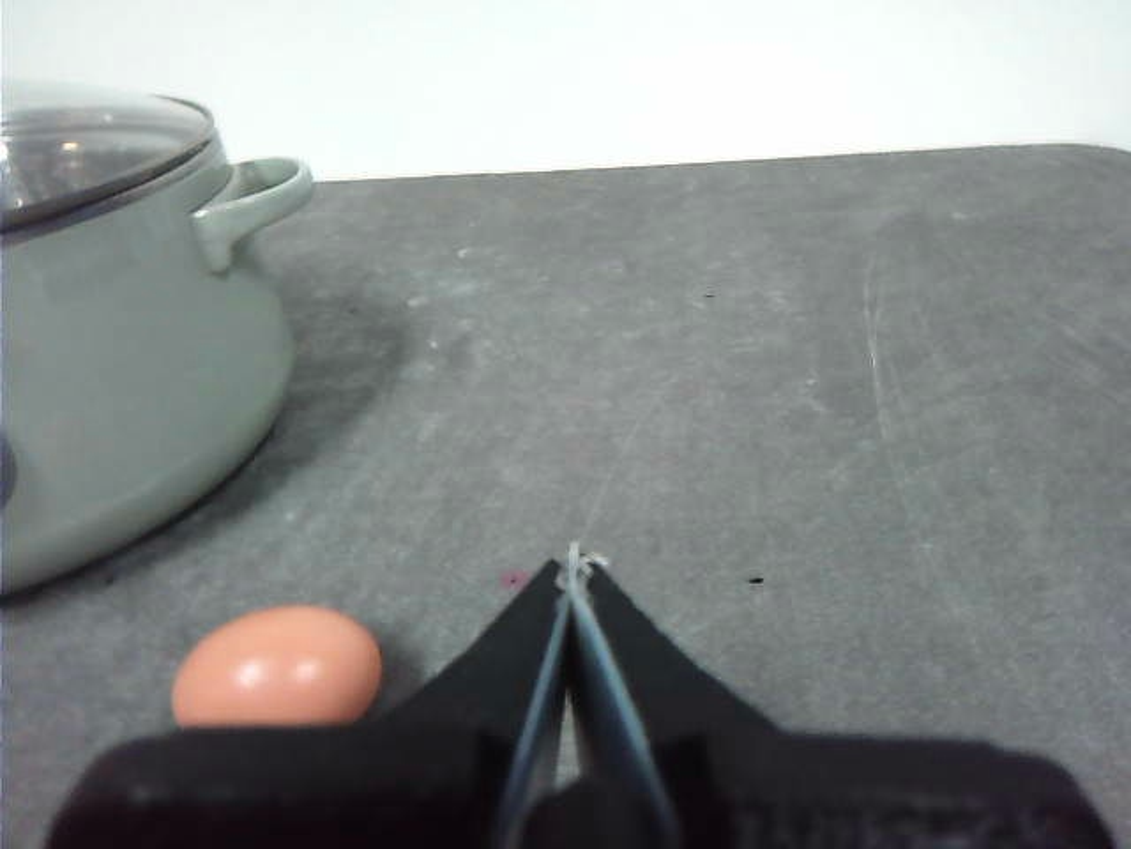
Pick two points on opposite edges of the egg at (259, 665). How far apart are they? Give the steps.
True span ≈ 5.6 cm
Edge pixels: (180, 666), (380, 664)
Span in the image = √((380 − 180)² + (666 − 664)²) = 200 px
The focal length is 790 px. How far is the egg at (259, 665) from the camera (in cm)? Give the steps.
Distance = focal length × true span ÷ span in the image = 790 × 5.6 ÷ 200 = 22.1 cm
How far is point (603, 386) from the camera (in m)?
0.409
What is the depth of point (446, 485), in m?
0.348
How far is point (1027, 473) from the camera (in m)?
0.328
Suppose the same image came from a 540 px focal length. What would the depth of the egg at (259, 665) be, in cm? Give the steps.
Distance = focal length × true span ÷ span in the image = 540 × 5.6 ÷ 200 = 15.1 cm
